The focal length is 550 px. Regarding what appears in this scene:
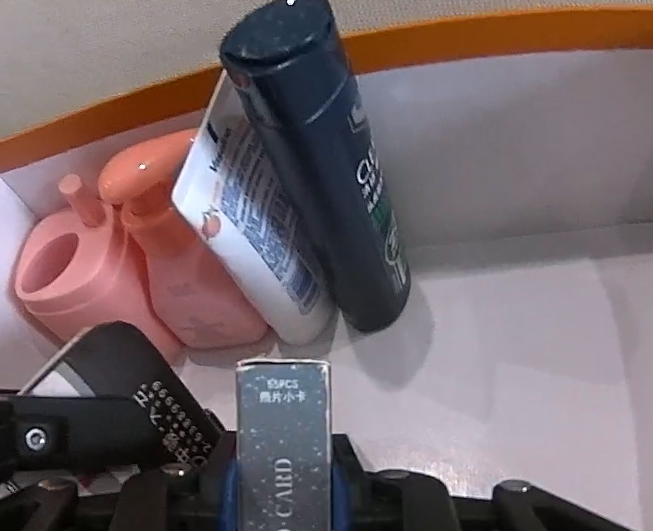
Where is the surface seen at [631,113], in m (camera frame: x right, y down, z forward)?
(0.105, -0.054, 0.165)

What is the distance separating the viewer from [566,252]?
224 millimetres

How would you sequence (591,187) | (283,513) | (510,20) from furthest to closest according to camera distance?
(591,187)
(510,20)
(283,513)

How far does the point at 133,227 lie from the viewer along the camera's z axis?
185 mm

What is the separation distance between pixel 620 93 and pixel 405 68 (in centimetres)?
7.3

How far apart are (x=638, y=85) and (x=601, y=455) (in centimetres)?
13.0

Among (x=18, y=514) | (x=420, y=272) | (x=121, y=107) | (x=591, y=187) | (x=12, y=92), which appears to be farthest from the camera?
(x=12, y=92)

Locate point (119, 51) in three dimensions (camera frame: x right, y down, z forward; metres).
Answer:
(-0.132, -0.143, 0.325)

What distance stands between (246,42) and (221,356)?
0.142m

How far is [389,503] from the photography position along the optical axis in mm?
91

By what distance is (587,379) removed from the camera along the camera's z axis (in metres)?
0.193

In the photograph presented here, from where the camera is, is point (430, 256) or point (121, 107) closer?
point (121, 107)

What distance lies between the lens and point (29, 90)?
0.352m

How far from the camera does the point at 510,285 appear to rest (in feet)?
0.735

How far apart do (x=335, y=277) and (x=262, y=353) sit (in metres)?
0.054

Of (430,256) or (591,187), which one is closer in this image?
(591,187)

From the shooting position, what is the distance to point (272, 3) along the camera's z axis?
0.462 feet

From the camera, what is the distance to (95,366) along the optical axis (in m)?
0.142

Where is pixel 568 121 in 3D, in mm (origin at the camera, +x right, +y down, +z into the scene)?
(84, -51, 175)

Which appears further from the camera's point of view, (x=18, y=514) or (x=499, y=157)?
(x=499, y=157)

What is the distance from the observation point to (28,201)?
0.697 feet

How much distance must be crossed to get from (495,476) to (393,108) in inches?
5.28
